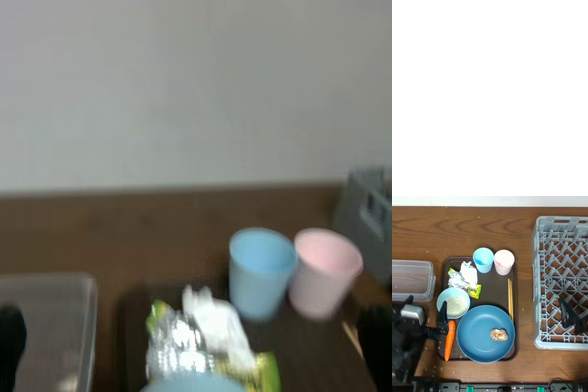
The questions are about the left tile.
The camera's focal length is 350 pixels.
Question: Estimate depth: the surface at 76,131. Use a full sentence.
Answer: The surface at 76,131 is at a depth of 595 millimetres.

Question: So how far away from us is the blurred foil at 175,338 in this picture? Use a full sentence.
Answer: The camera sees the blurred foil at 175,338 at a depth of 352 millimetres.

Question: Can you tell how far the surface at 360,99 is from the camera? Use a full sentence.
Answer: Seen from the camera, the surface at 360,99 lies at a depth of 657 millimetres.

Question: How far into the scene is the surface at 244,206, counting from the camera? Use a full sentence.
Answer: Measured from the camera, the surface at 244,206 is 644 millimetres away.

